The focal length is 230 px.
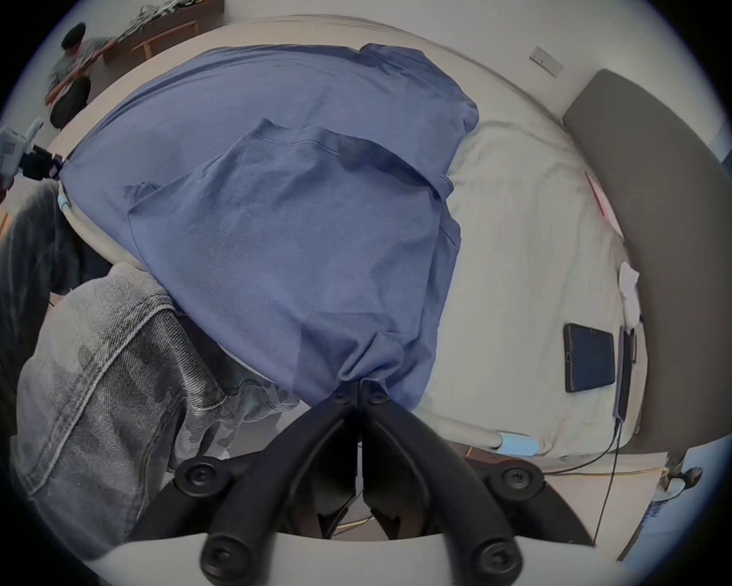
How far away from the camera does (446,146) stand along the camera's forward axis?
21.3cm

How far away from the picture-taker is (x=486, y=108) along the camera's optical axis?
1.020 ft

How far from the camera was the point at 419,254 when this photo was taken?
15.8 centimetres

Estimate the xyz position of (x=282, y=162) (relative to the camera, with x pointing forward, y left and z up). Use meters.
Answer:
(0.155, 0.067, 0.105)

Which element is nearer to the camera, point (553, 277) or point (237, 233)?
point (237, 233)

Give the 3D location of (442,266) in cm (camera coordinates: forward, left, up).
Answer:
(16.8, -5.9, 2.0)

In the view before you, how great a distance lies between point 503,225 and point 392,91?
244mm

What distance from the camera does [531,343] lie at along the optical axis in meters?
0.17

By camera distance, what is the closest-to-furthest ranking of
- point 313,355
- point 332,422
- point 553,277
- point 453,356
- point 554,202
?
point 332,422 < point 313,355 < point 453,356 < point 553,277 < point 554,202

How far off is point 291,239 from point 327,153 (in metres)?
0.08

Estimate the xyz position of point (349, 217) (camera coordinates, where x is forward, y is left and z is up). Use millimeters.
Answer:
(162, 12, 56)

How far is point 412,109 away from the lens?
230mm

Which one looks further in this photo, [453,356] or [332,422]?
[453,356]

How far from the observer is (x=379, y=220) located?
0.531 feet

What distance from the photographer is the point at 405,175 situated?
17.4 cm

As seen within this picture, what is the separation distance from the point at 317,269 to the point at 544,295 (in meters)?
0.22

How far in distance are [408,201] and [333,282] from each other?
9.0cm

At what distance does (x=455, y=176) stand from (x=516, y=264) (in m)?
0.11

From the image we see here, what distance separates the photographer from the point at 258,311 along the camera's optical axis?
0.428 ft

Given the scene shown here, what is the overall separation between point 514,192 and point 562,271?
11.4cm

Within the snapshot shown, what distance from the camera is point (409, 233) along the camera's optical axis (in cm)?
15.9

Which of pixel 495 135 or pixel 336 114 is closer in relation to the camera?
pixel 336 114

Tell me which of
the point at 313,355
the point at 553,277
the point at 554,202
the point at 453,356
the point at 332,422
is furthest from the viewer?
the point at 554,202
